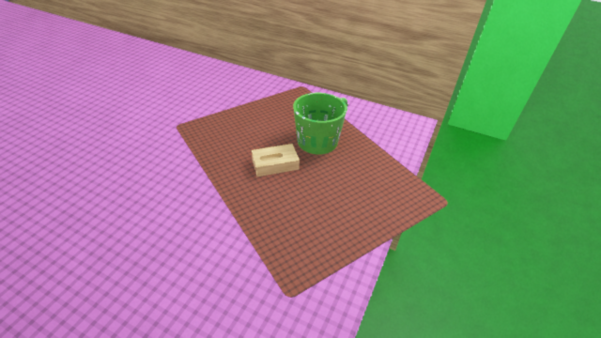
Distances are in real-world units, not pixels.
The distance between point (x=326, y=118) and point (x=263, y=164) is 16.0 centimeters.
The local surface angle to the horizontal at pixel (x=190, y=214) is 0 degrees.
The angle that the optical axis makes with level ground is 43 degrees.
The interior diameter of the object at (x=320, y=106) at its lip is 8.2 centimeters.
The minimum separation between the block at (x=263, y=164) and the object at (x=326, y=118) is 1.7 centimeters.
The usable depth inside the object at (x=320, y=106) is 7.1 centimeters.
